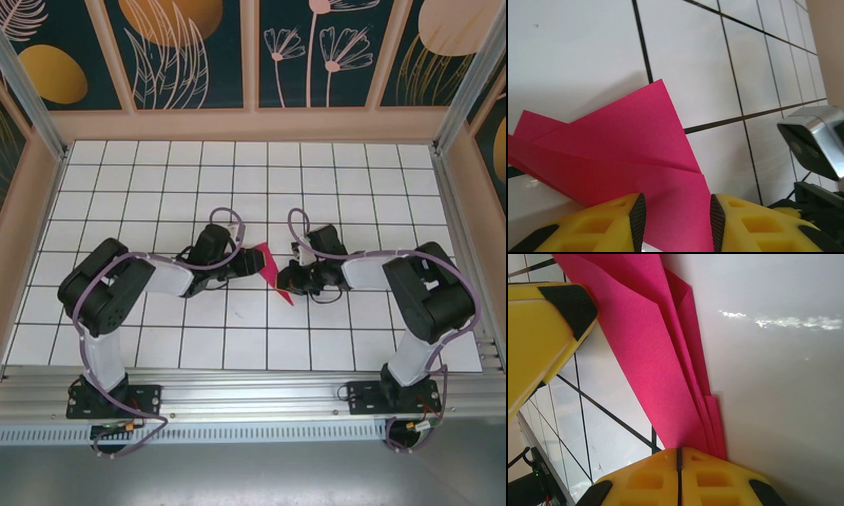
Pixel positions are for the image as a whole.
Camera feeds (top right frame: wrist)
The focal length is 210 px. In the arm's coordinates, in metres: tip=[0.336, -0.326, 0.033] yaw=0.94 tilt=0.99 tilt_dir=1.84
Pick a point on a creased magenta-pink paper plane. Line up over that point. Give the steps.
Creased magenta-pink paper plane: at (639, 152)
Where the gripper would land: (652, 200)
Gap right in the image ≈ -0.008 m
Gap up in the image ≈ 0.024 m
Image right, in the arm's axes = (cos(yaw), sin(yaw)) = (cos(0.94), sin(0.94)) = (0.590, 0.808)
Image up, in the arm's axes = (-sin(yaw), cos(yaw)) = (-0.808, 0.590)
Move = gap right · image right + gap up · image up = -0.008 · (0.590, 0.808) + 0.024 · (-0.808, 0.590) = (-0.024, 0.008) m
Goal = tip + move = (0.336, -0.326) + (-0.024, 0.008) = (0.312, -0.318) m
Distance to move = √((-0.024)² + 0.008²) = 0.025 m
Lined up to begin with (within 0.02 m)? 0.025 ≥ 0.02, so no
